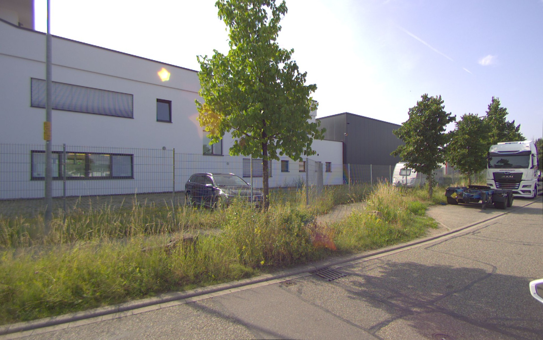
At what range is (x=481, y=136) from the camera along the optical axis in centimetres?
2072

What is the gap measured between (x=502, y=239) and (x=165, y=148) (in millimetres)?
19149

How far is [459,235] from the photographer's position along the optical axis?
7.23 m

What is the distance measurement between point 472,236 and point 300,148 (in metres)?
5.30

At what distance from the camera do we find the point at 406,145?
15541 millimetres

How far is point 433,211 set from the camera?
1171 cm

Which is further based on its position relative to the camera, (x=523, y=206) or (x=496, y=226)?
(x=523, y=206)

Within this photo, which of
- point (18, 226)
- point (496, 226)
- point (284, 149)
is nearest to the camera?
point (284, 149)

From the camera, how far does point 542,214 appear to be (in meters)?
11.1

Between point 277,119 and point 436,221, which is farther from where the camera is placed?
point 436,221

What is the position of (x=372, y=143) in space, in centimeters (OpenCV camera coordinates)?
(1344, -368, 3763)

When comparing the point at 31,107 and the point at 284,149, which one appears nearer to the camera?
the point at 284,149

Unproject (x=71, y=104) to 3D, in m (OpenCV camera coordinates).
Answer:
(-12.08, -3.89, 16.62)

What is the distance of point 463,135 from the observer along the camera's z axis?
20011 millimetres

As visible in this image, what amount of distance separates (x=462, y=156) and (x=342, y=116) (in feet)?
52.1

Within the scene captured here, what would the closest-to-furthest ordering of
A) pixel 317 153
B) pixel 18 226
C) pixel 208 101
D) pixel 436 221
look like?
pixel 208 101 → pixel 18 226 → pixel 436 221 → pixel 317 153

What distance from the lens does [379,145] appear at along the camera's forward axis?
38.6 metres

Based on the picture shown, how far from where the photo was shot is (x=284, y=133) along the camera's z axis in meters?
5.91

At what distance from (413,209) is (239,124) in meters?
10.0

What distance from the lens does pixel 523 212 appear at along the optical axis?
11.4 m

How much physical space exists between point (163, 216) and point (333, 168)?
2692cm

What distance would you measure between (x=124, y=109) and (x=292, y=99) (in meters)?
16.9

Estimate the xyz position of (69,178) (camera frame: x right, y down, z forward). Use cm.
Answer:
(-1208, 34, 1644)
